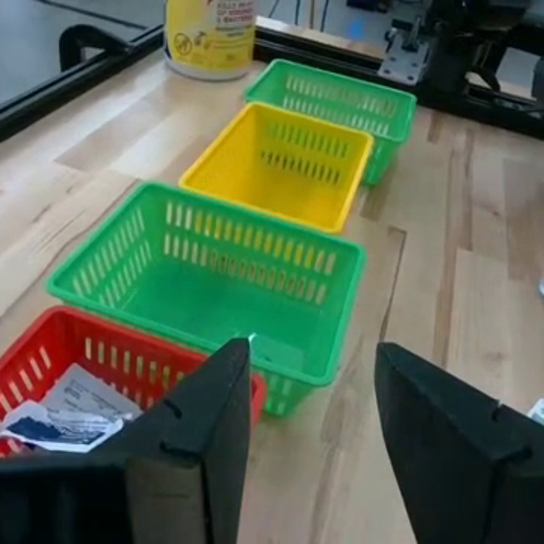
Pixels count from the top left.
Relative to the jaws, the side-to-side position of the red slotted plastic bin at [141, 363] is 7.6 centimeters to the left.
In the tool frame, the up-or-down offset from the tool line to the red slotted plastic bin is 6.6 centimeters down.
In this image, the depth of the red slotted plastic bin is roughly 23.9 centimeters.
